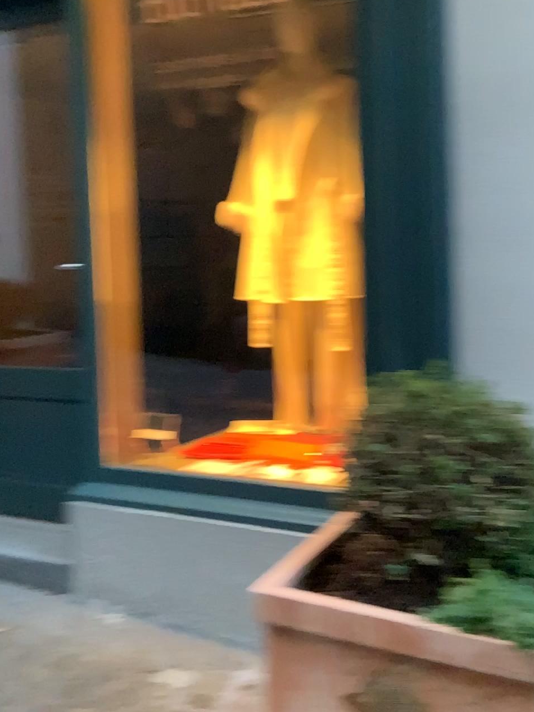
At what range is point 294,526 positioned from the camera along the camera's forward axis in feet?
8.58

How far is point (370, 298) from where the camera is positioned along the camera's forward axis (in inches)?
93.8

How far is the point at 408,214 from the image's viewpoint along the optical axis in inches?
92.8

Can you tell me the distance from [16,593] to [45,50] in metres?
1.77

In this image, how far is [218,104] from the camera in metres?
3.28

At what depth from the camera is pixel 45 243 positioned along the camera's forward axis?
290 cm

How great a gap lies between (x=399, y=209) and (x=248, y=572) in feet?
3.87

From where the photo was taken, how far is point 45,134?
2.86 meters

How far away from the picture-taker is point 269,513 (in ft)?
8.75

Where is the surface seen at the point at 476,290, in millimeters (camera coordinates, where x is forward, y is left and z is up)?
(2289, -536, 168)

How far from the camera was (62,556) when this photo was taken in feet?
10.00

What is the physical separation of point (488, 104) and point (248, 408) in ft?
4.60

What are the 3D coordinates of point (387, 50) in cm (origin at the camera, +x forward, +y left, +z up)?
(229, -31, 80)

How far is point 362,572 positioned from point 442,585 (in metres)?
0.16

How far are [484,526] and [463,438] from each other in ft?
0.59

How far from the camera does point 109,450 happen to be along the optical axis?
10.0 feet

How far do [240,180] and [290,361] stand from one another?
0.70m

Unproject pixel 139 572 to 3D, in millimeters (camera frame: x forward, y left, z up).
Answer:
(2920, 405, -684)
